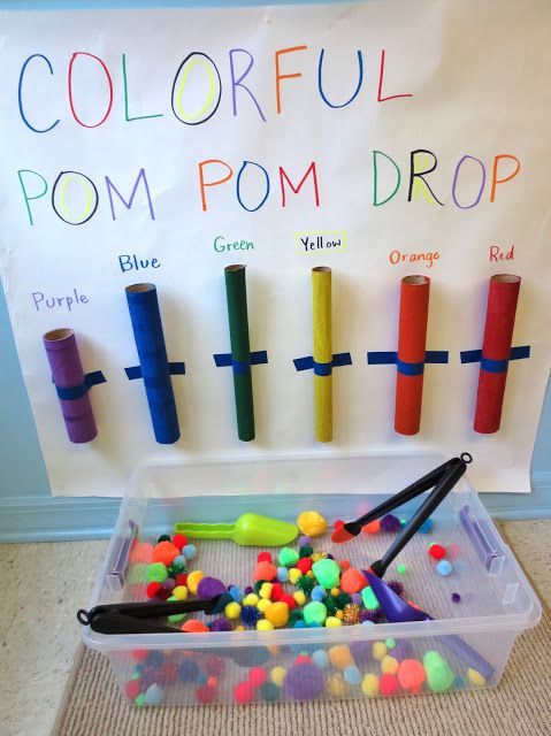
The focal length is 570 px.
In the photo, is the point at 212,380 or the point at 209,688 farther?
the point at 212,380

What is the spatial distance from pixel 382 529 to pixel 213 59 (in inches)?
29.7

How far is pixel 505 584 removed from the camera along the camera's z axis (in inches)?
31.3

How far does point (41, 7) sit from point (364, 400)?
68 cm

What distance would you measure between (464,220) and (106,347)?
0.55 meters

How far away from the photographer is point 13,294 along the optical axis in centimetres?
82

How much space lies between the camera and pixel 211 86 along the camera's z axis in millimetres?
710

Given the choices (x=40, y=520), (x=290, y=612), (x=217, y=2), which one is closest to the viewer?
(x=217, y=2)

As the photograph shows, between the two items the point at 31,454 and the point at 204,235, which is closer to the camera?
the point at 204,235

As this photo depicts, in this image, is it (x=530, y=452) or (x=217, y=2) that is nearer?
(x=217, y=2)

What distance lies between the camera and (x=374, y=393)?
2.97 feet

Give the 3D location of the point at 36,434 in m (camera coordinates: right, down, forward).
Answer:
(-0.39, 0.11, 0.93)

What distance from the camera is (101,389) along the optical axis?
893 millimetres

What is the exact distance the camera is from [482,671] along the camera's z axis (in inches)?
28.9

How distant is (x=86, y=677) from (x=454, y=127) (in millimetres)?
886

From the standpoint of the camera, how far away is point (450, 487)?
804 mm

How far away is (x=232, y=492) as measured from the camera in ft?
3.24

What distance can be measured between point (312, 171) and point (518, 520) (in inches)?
27.8

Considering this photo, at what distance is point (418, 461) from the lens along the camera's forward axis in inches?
37.7

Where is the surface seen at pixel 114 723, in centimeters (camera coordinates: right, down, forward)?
(-20, 45, 72)

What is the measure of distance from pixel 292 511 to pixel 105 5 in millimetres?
795

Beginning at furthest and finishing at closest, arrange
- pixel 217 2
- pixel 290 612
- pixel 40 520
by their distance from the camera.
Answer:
pixel 40 520 → pixel 290 612 → pixel 217 2

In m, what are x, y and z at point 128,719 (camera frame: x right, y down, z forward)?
(-0.19, 0.45, 0.73)
